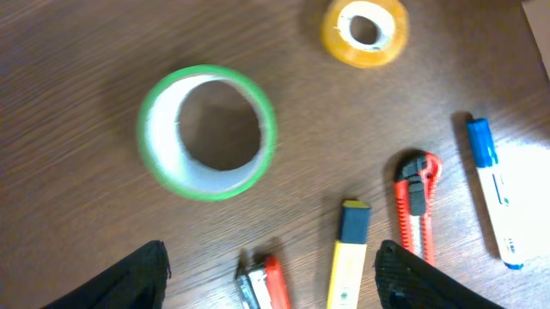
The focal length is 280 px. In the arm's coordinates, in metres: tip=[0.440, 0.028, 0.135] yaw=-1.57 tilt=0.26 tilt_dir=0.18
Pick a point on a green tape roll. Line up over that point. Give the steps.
Green tape roll: at (163, 136)
Spot straight below the gripper: (282, 160)
Gap right in the image ≈ -0.087 m
Gap up in the image ≈ 0.023 m
Image right, in the arm's axes = (cos(yaw), sin(yaw)) = (cos(-1.57), sin(-1.57)) = (0.001, -1.000)
Image up, in the arm's axes = (-sin(yaw), cos(yaw)) = (1.000, 0.001)
Move = gap right × image right + gap up × image up = -0.087 × (0.001, -1.000) + 0.023 × (1.000, 0.001) = (0.023, 0.087) m
Target = tip + move = (0.440, 0.028) + (0.023, 0.087) = (0.463, 0.115) m
Length of the move = √(0.023² + 0.087²) = 0.090 m
Lined up already (within 0.02 m)? 0.090 ≥ 0.02, so no
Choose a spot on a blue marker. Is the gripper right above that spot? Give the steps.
Blue marker: at (494, 193)
Spot straight below the gripper: (282, 160)
Gap right in the image ≈ 0.174 m
Gap up in the image ≈ -0.023 m
Image right, in the arm's axes = (cos(yaw), sin(yaw)) = (cos(-1.57), sin(-1.57)) = (0.001, -1.000)
Image up, in the arm's axes = (-sin(yaw), cos(yaw)) = (1.000, 0.001)
Move = gap right × image right + gap up × image up = 0.174 × (0.001, -1.000) + (-0.023) × (1.000, 0.001) = (-0.023, -0.174) m
Target = tip + move = (0.440, 0.028) + (-0.023, -0.174) = (0.417, -0.146) m
Length of the move = √((-0.023)² + (-0.174)²) = 0.176 m
Lined up (within 0.02 m)? 0.176 ≥ 0.02, so no
